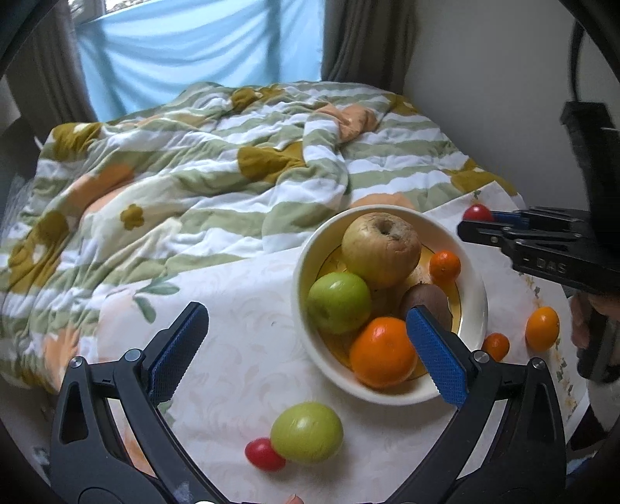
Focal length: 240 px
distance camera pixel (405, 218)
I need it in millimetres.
Pixel (405, 218) lies at roughly 254 mm from the camera.
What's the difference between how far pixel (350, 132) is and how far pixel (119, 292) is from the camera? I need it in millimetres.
The depth gap between pixel (119, 292) and the farther pixel (350, 132) is 476 mm.
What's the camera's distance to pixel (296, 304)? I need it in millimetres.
The distance between the camera and pixel (296, 304) comes out to 187 mm.
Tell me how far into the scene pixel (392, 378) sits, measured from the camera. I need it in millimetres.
The camera sees pixel (392, 378) at a depth of 147 mm.
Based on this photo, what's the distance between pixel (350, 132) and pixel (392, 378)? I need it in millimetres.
Measured point to point, pixel (350, 132) and pixel (392, 378) are 702 mm apart.
